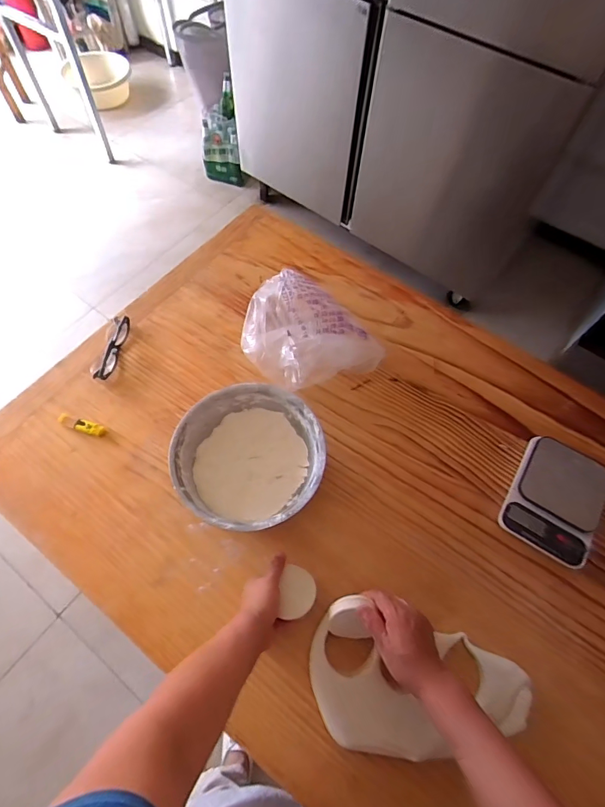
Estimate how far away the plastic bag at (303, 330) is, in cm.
80.7
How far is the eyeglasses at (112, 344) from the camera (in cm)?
84.3
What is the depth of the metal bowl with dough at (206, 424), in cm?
69.9
